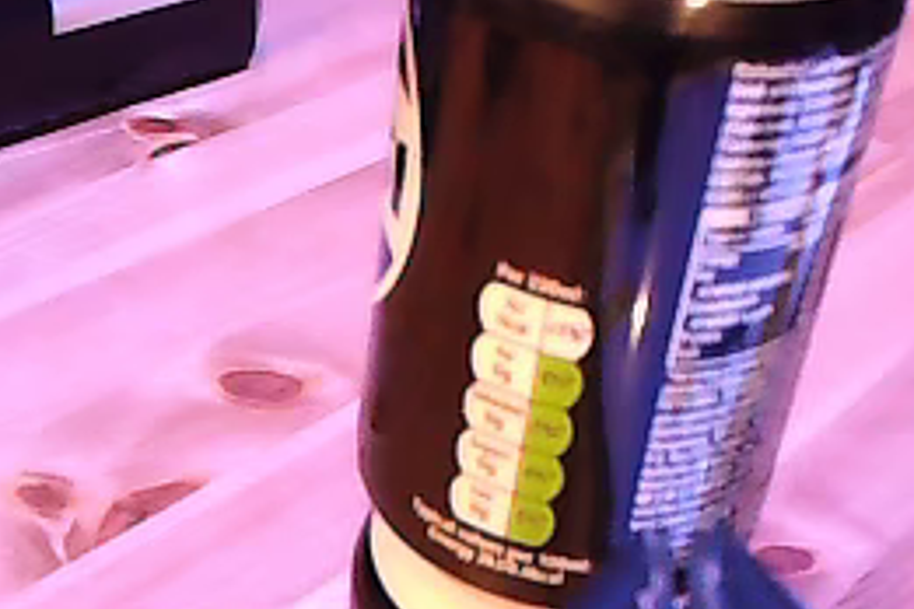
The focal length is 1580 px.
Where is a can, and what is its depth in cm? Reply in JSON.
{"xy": [646, 61], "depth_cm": 18.0}
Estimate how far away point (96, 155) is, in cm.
53.7
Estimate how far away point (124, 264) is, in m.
0.487
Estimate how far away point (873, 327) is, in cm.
51.7
